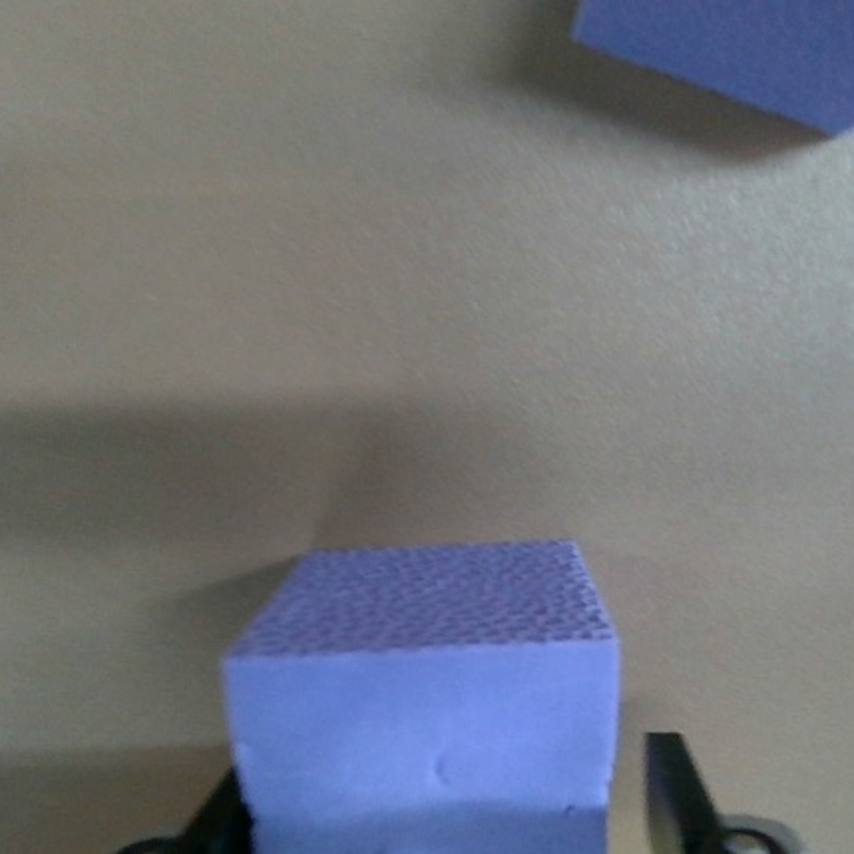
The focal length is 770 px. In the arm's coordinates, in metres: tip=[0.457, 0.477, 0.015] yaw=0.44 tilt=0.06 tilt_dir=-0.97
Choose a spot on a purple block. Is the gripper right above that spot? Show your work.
Purple block: at (425, 747)
Going straight down, the gripper lands at: (467, 761)
Error right in the image ≈ -0.004 m
Error up in the image ≈ 0.027 m
Image right, in the arm's axes = (cos(yaw), sin(yaw)) = (cos(0.44), sin(0.44)) = (0.905, 0.426)
Image up, in the arm's axes = (-sin(yaw), cos(yaw)) = (-0.426, 0.905)
Move = error right × image right + error up × image up = -0.004 × (0.905, 0.426) + 0.027 × (-0.426, 0.905) = (-0.015, 0.023) m
New position = tip + move = (0.457, 0.477) + (-0.015, 0.023) = (0.442, 0.500) m
Length of the move = √((-0.015)² + 0.023²) = 0.027 m
Lined up (within 0.02 m)? 0.027 ≥ 0.02, so no
